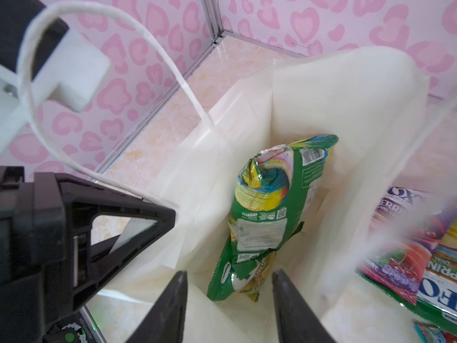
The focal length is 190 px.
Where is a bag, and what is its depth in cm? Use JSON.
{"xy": [335, 104], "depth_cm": 18.2}
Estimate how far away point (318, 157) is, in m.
0.20
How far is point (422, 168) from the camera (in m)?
0.34
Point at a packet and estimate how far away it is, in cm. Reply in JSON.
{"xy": [280, 176], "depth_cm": 19.1}
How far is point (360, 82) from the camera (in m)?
0.16
